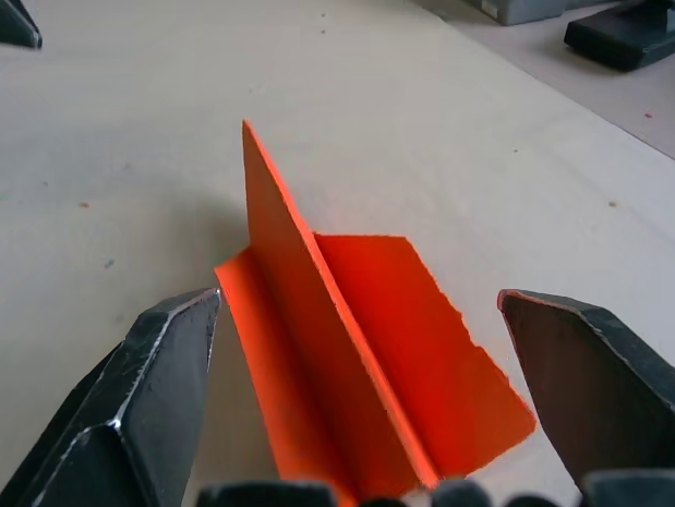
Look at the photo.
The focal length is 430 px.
Q: Which one is deeper in the image, the point at <64, 261> or the point at <441, 309>? Reply in plain English.
A: Comparing the point at <441, 309> with the point at <64, 261>, the object at greater depth is the point at <64, 261>.
Q: Which one is deeper in the image, the point at <516, 254> or the point at <316, 267>? Reply in plain English.
A: Comparing the point at <316, 267> with the point at <516, 254>, the object at greater depth is the point at <516, 254>.
Q: Which one is deeper in the image, the point at <41, 222> or the point at <388, 255>? Reply in plain English.
A: Comparing the point at <388, 255> with the point at <41, 222>, the object at greater depth is the point at <41, 222>.
Q: For this image, determine the depth of the point at <277, 349>. I need it in millimetres. Reply in plain English.
A: Seen from the camera, the point at <277, 349> lies at a depth of 142 mm.
Q: What's the straight distance from the point at <516, 254> over to the point at <41, 222>? I need it in millimetres. Reply in plain English.
A: A straight line from the point at <516, 254> to the point at <41, 222> would be 212 mm long.
